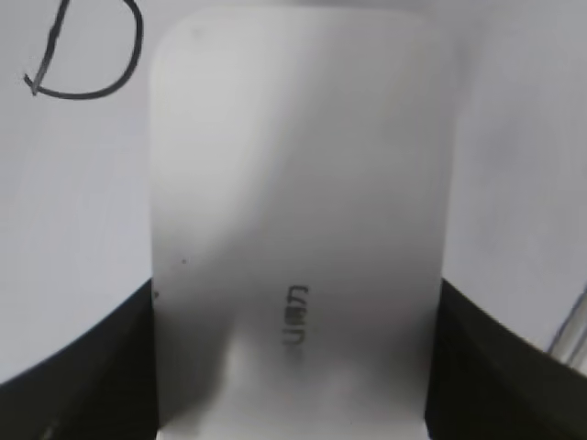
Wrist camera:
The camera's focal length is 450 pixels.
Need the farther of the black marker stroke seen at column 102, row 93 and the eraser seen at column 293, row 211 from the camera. Comparing the eraser seen at column 293, row 211 and the black marker stroke seen at column 102, row 93, the more distant object is the black marker stroke.
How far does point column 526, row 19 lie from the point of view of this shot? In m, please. In camera coordinates, point column 526, row 19 has a depth of 0.226 m.
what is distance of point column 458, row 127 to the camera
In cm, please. In this image, the depth of point column 458, row 127 is roughly 23.4 cm.
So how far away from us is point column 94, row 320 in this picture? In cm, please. The range from the camera to point column 94, row 320 is 25.1 cm.
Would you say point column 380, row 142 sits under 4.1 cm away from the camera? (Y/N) N.
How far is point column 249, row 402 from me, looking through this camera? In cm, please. The z-distance from the camera to point column 249, row 402 is 9.6 cm.
